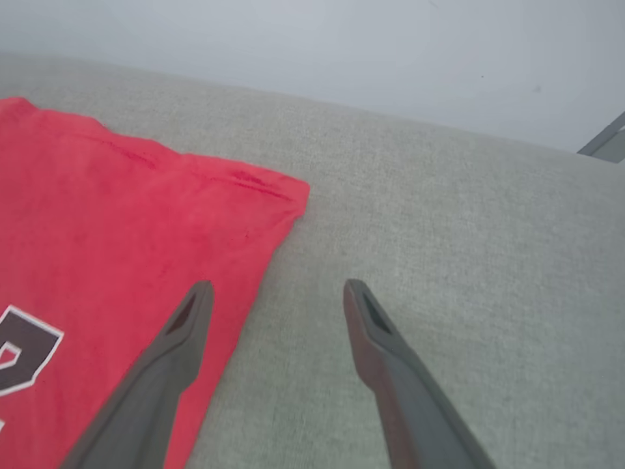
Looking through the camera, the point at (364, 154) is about 0.266 m away.
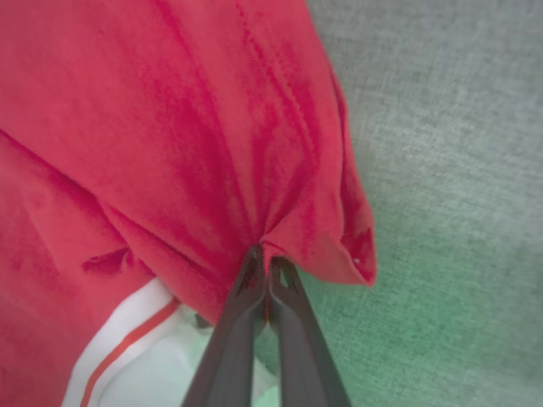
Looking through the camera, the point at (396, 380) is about 0.101 m away.
